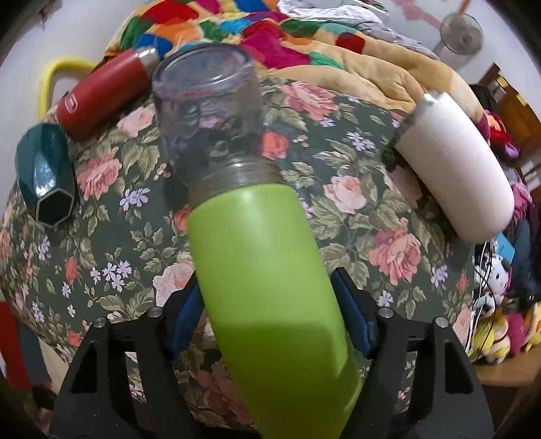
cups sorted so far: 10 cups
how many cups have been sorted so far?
10 cups
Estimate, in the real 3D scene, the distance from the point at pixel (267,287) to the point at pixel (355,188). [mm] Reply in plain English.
The vector from the point at pixel (267,287) to the point at pixel (355,188) has a length of 122 mm.
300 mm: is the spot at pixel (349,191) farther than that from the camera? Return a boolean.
False
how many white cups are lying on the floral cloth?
just one
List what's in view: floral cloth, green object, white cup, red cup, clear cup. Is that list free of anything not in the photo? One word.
Yes
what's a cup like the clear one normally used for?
holding drinks
